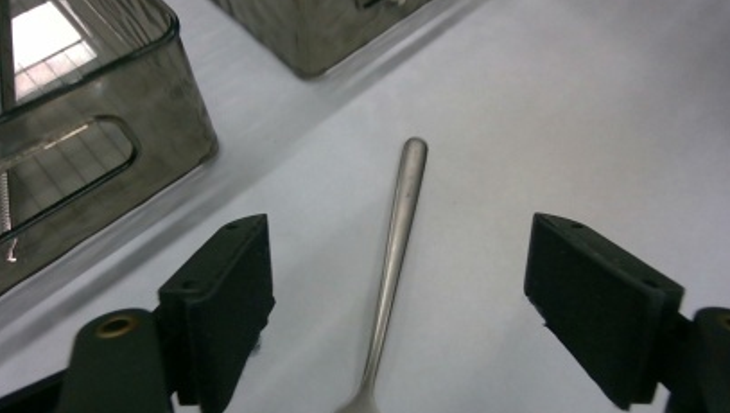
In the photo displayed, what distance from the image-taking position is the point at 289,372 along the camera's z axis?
0.160m

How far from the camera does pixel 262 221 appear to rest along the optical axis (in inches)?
3.77

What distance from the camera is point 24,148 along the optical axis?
0.391ft

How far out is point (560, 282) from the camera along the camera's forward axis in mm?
85

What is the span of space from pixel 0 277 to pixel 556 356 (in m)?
0.233

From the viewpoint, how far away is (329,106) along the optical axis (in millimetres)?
218

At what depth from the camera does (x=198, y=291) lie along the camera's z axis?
0.067m

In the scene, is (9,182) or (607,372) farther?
(9,182)

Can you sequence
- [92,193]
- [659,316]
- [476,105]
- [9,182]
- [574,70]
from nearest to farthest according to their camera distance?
[659,316], [92,193], [9,182], [476,105], [574,70]

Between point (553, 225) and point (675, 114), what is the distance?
22.8 centimetres

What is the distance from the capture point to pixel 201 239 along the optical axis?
179 mm

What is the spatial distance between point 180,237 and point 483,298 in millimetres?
143

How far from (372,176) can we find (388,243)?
0.037 metres

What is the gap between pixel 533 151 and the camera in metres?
0.220

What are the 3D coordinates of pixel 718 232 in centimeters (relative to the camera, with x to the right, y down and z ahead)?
(19.5, 1.4, 21.0)

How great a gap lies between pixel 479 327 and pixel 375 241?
6.2 centimetres

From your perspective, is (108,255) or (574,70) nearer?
(108,255)

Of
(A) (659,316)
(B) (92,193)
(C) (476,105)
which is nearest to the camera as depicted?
(A) (659,316)

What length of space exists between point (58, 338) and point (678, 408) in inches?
7.83

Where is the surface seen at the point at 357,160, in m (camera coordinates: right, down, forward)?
(-0.004, -0.024, 0.205)

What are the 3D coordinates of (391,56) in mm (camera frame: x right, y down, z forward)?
(16, -91, 238)

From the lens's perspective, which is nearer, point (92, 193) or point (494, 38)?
point (92, 193)

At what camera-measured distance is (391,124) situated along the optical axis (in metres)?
0.217
